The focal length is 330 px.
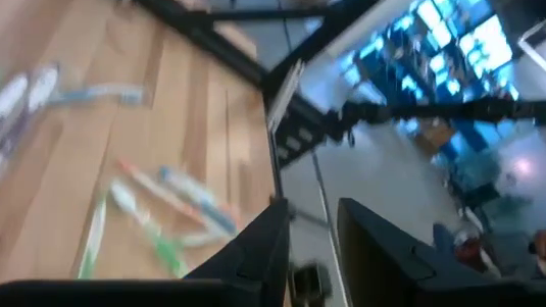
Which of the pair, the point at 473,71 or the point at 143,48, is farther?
the point at 473,71

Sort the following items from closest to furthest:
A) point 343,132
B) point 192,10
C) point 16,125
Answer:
point 16,125 → point 192,10 → point 343,132

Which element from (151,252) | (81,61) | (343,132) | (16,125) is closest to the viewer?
(16,125)

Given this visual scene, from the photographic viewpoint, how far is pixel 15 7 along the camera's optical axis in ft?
1.245

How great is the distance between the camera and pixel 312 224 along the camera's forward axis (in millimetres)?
2179

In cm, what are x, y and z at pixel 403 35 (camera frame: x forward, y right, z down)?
(444.4, 179.4, -162.3)

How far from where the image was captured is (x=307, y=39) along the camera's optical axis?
0.645m

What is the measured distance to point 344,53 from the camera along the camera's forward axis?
4.734 m

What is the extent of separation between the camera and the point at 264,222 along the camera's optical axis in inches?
3.30

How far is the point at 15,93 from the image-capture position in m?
0.307

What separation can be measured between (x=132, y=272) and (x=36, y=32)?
29.0 cm

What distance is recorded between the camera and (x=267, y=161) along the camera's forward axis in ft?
1.953

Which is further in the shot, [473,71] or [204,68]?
[473,71]

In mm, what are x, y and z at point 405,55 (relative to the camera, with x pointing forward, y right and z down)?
(4544, 1862, -1373)

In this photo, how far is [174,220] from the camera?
37.9 centimetres

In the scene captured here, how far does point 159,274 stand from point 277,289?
302 mm

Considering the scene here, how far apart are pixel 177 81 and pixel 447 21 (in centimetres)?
483.5

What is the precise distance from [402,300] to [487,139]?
529.2 cm

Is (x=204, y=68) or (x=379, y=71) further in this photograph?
(x=379, y=71)

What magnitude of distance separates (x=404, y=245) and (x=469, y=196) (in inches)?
191.62

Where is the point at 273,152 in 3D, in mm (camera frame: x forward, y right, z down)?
(627, 1, -2)

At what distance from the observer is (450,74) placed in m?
4.565

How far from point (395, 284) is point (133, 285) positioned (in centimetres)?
4.8
